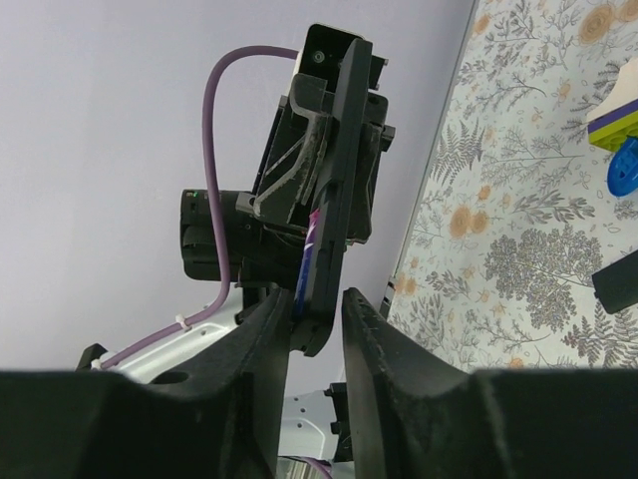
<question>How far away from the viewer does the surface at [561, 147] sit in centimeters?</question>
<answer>approximately 45.0 cm</answer>
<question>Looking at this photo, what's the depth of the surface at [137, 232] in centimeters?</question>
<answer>approximately 69.4 cm</answer>
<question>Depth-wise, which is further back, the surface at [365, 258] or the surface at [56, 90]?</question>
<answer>the surface at [365, 258]</answer>
